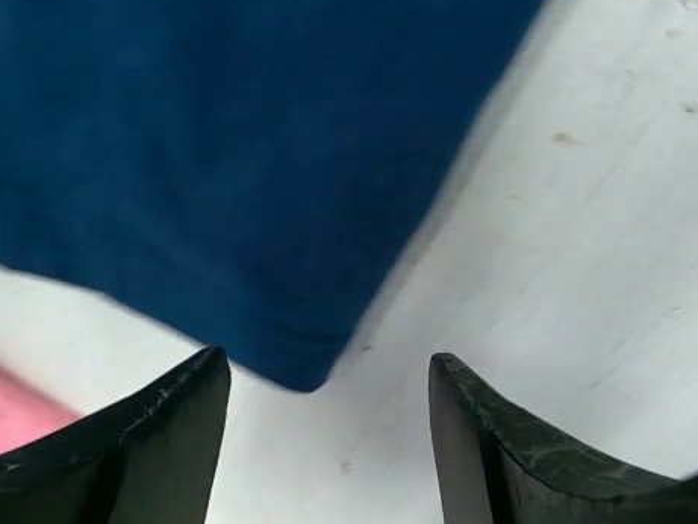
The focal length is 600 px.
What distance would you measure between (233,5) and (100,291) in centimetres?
10.0

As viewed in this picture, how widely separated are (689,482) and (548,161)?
0.351ft

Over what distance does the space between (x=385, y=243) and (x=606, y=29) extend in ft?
0.23

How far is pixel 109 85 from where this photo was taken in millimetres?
157

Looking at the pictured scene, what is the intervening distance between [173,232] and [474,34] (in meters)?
0.10

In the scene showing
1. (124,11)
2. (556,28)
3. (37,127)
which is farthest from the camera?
(37,127)

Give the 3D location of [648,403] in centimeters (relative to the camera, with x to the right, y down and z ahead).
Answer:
(8.3, 3.9, 16.2)

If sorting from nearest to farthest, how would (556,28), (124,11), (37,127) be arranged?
(556,28) → (124,11) → (37,127)

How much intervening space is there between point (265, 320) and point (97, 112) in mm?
73

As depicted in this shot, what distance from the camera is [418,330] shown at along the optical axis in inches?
6.73

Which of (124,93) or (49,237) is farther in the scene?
(49,237)

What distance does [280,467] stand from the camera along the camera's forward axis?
0.719ft

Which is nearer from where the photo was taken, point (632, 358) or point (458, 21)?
point (458, 21)

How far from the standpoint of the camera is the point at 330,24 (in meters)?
0.13

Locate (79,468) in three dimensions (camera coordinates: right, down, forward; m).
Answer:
(-0.035, 0.027, 0.076)

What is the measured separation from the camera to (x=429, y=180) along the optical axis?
145mm

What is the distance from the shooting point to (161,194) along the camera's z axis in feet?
0.56

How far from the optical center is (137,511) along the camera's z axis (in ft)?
0.29

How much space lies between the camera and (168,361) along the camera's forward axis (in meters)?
0.21

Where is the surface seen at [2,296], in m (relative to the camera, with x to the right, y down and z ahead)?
(-0.125, 0.012, 0.212)

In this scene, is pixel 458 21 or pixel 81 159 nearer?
pixel 458 21

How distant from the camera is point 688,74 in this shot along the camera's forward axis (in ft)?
0.40
